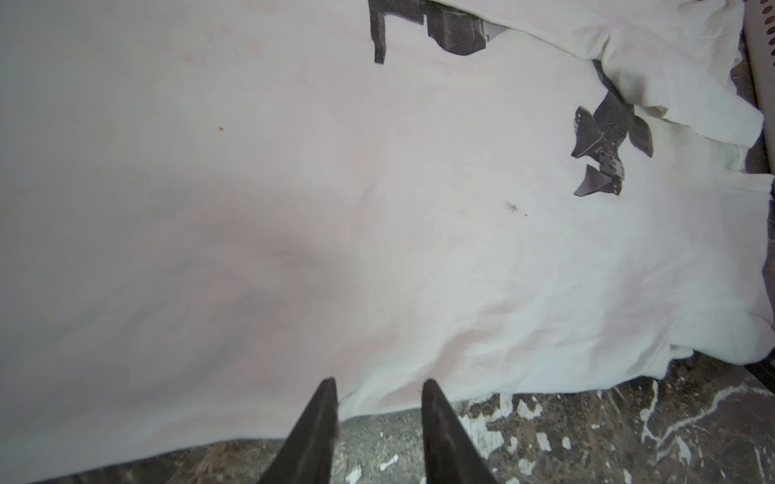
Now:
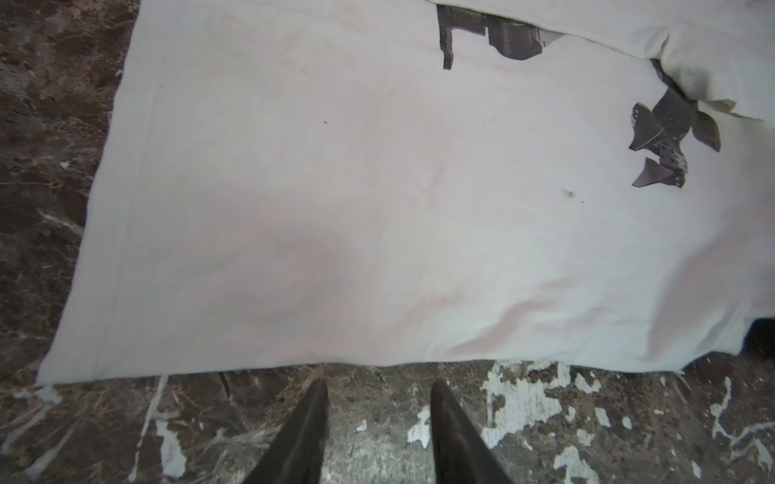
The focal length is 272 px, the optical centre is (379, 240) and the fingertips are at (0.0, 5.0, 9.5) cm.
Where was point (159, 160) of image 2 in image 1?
out of view
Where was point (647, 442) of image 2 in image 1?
[584, 459]
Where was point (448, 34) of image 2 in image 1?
[381, 21]
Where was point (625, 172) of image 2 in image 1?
[567, 181]
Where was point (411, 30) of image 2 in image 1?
[336, 13]
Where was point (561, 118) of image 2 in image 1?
[504, 123]
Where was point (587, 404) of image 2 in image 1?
[528, 431]
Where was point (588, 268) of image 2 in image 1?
[530, 289]
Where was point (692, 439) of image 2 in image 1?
[624, 448]
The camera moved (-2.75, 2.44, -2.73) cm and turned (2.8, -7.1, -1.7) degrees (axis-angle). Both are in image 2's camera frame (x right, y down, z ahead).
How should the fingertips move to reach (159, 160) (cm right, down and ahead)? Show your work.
Same point in image 1: out of view, so can't triangulate
Depth by eye ≈ 16.2 cm
Right of the camera ≈ -13.1 cm
Down from the camera ≈ -4.5 cm
From the fingertips = (right, down, depth) − fingertips = (-13.1, -4.5, 16.2) − (0.0, 5.0, 9.5) = (-13.1, -9.5, 6.7) cm
Would closing now pinch that exact spot? no
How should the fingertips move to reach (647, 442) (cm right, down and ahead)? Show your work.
Same point in image 1: (584, 459)
Lens distortion: small
Corrected for the turn = (584, 459) rotated by (-2.8, 7.1, 1.7) degrees = (646, 517)
Shift in y = 517 − 442 = 75 px
Pixels from centre = 517 − 240 = 277 px
Depth = (focal length × move down − pixels from centre × move ahead) / shift = (272 × 2.44 − 277 × (-2.73)) / 75 = (663.68 − (-756.21)) / 75 = 1419.89 / 75 = 18.9 cm
Right of the camera ≈ 18.8 cm
Down from the camera ≈ 13.2 cm
From the fingertips = (right, down, depth) − fingertips = (18.8, 13.2, 18.9) − (0.0, 5.0, 9.5) = (18.8, 8.2, 9.4) cm
Would closing now pinch that exact spot? no
